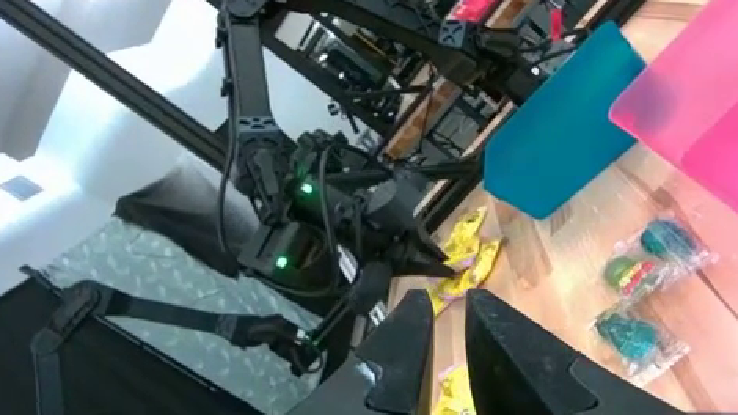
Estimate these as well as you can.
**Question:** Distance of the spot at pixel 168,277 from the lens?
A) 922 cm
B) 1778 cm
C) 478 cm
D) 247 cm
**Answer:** D)

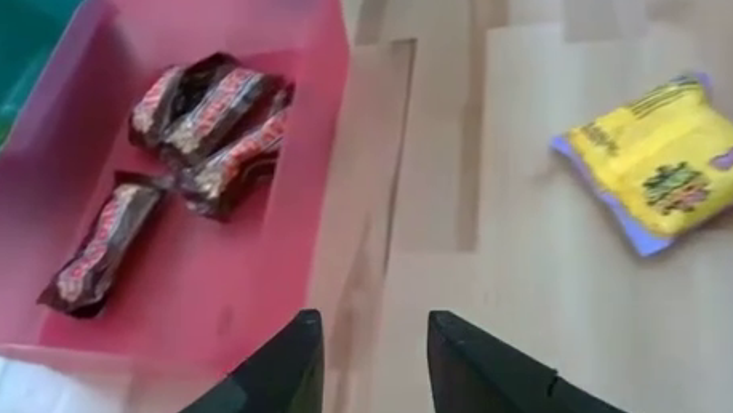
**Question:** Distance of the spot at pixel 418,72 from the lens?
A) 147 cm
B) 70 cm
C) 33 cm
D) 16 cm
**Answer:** C)

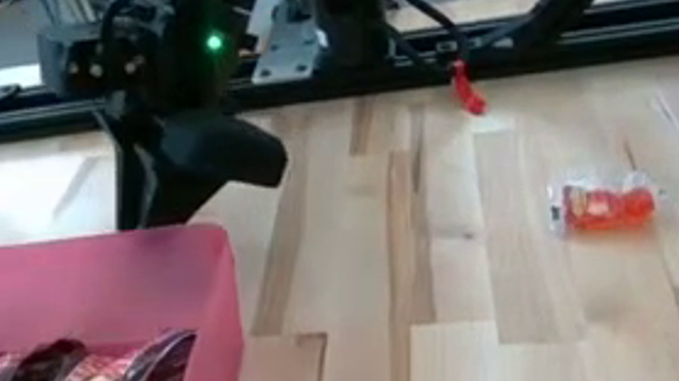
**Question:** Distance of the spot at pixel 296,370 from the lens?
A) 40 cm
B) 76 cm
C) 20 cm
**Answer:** A)

